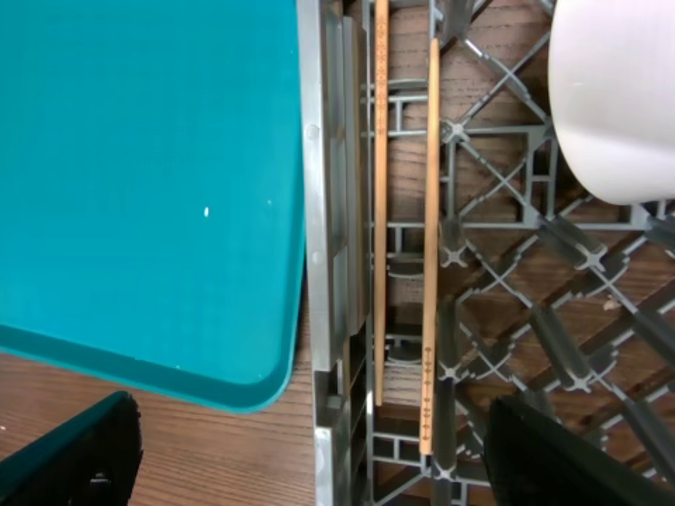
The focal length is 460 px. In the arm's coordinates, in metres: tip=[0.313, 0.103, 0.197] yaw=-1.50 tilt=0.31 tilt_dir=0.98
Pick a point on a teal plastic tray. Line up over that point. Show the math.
Teal plastic tray: pixel (85, 239)
Going straight down, the gripper lands at: (391, 236)
Offset right in the picture ≈ -0.234 m
Offset up in the picture ≈ -0.019 m
Picture right, in the arm's axes = (cos(yaw), sin(yaw)) = (cos(-1.50), sin(-1.50)) = (0.071, -0.997)
Picture up, in the arm's axes = (-sin(yaw), cos(yaw)) = (0.997, 0.071)
Move = offset right × picture right + offset up × picture up = -0.234 × (0.071, -0.997) + (-0.019) × (0.997, 0.071) = (-0.036, 0.232) m
New position = tip + move = (0.313, 0.103) + (-0.036, 0.232) = (0.277, 0.335) m
Length of the move = √((-0.036)² + 0.232²) = 0.235 m
Lined up already (within 0.02 m)? 0.235 ≥ 0.02, so no
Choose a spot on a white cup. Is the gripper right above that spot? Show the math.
White cup: pixel (657, 61)
Going straight down, the gripper lands at: (391, 236)
Offset right in the picture ≈ 0.088 m
Offset up in the picture ≈ 0.081 m
Picture right, in the arm's axes = (cos(yaw), sin(yaw)) = (cos(-1.50), sin(-1.50)) = (0.071, -0.997)
Picture up, in the arm's axes = (-sin(yaw), cos(yaw)) = (0.997, 0.071)
Move = offset right × picture right + offset up × picture up = 0.088 × (0.071, -0.997) + 0.081 × (0.997, 0.071) = (0.087, -0.082) m
New position = tip + move = (0.313, 0.103) + (0.087, -0.082) = (0.400, 0.021) m
Length of the move = √(0.087² + (-0.082)²) = 0.120 m
Lined up (within 0.02 m)? 0.120 ≥ 0.02, so no
